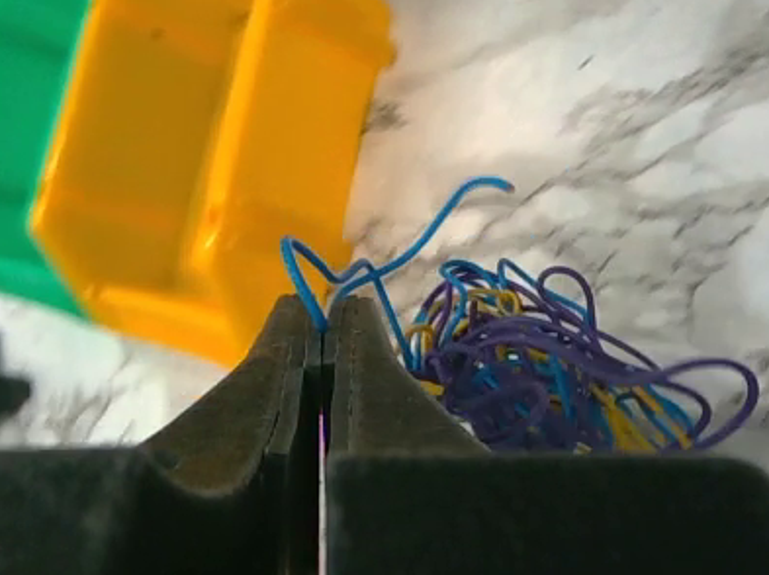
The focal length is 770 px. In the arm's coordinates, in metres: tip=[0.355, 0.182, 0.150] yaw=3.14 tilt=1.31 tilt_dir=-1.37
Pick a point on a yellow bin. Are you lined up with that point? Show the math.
Yellow bin: pixel (134, 178)
Where the gripper would land, going straight down: (540, 372)
Gap right in the picture ≈ -0.193 m
Gap up in the picture ≈ 0.111 m
Picture right, in the arm's axes = (cos(yaw), sin(yaw)) = (cos(3.14), sin(3.14)) = (-1.000, 0.002)
Picture up, in the arm's axes = (-sin(yaw), cos(yaw)) = (-0.002, -1.000)
Move = gap right * picture right + gap up * picture up = -0.193 * (-1.000, 0.002) + 0.111 * (-0.002, -1.000) = (0.193, -0.111) m
Goal = tip + move = (0.355, 0.182) + (0.193, -0.111) = (0.548, 0.071) m
Distance to move = sqrt(0.193^2 + (-0.111)^2) = 0.223 m
Lined up (within 0.02 m)? 0.223 >= 0.02, so no
